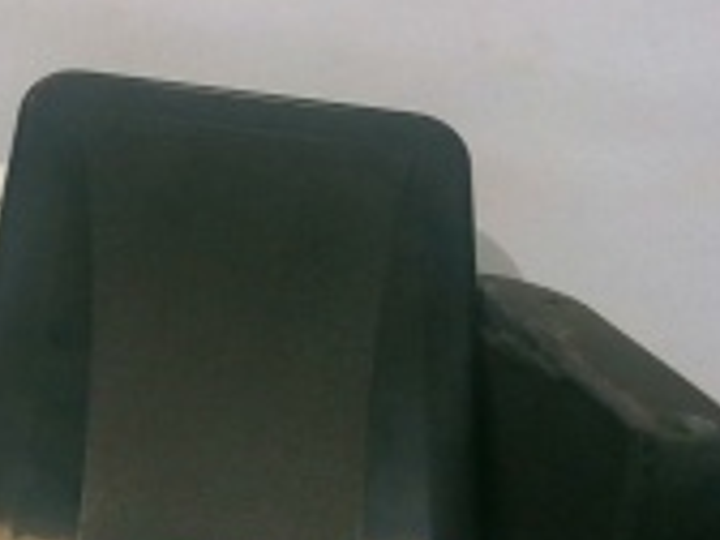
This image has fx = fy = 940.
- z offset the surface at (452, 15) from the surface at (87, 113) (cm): 11
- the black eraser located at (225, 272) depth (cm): 8
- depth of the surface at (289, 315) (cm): 8
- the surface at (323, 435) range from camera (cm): 8
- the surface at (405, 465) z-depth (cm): 8
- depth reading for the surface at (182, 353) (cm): 8
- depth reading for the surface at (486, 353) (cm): 9
